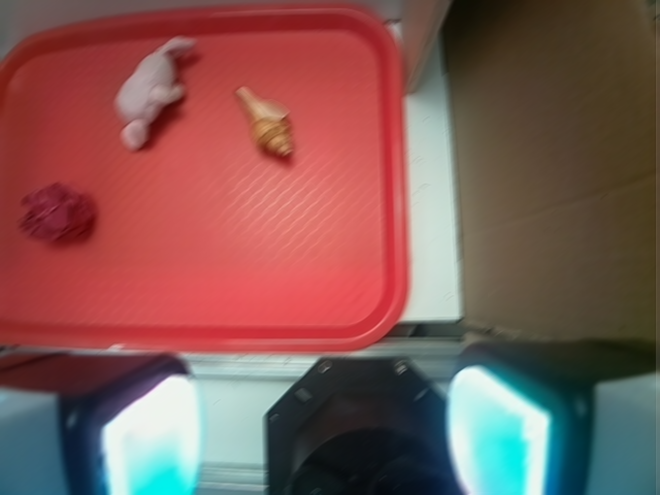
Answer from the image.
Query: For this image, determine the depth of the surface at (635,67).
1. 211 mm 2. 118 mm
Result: 2
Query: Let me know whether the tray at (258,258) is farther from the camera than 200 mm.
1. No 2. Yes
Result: 2
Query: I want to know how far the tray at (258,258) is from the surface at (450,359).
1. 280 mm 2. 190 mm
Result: 2
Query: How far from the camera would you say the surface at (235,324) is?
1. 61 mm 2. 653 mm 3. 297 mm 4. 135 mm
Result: 3
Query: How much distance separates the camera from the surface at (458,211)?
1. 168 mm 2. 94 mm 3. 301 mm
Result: 3
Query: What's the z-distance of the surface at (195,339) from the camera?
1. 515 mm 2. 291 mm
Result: 2
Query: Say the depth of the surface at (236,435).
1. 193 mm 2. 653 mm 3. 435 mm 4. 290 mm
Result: 4
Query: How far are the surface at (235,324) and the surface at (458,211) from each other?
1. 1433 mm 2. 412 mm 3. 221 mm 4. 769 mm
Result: 3
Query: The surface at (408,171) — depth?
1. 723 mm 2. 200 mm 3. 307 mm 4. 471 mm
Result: 3
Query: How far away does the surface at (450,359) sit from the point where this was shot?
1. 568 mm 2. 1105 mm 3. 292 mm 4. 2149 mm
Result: 3
